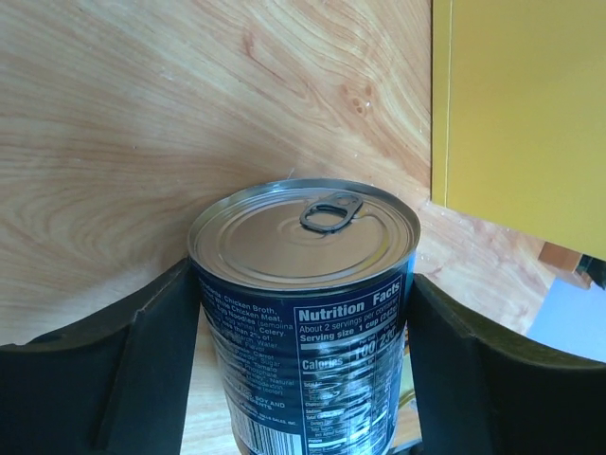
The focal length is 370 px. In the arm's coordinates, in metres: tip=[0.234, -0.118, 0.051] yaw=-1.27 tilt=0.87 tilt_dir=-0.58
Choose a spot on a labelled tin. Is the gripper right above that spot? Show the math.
Labelled tin: at (304, 263)
Going straight down, the gripper lands at: (306, 277)
Gap right in the picture: about -0.017 m
Gap up in the picture: about 0.018 m
Picture right, in the arm's axes = (cos(yaw), sin(yaw)) = (cos(-1.27), sin(-1.27)) = (0.296, -0.955)
Picture up, in the arm's axes = (-sin(yaw), cos(yaw)) = (0.955, 0.296)
Move = gap right * picture right + gap up * picture up = -0.017 * (0.296, -0.955) + 0.018 * (0.955, 0.296) = (0.012, 0.022) m
Goal = tip + move = (0.234, -0.118) + (0.012, 0.022) = (0.246, -0.096) m
Length of the move = sqrt(0.012^2 + 0.022^2) = 0.025 m
Lined up (within 0.02 m)? 0.025 >= 0.02, so no
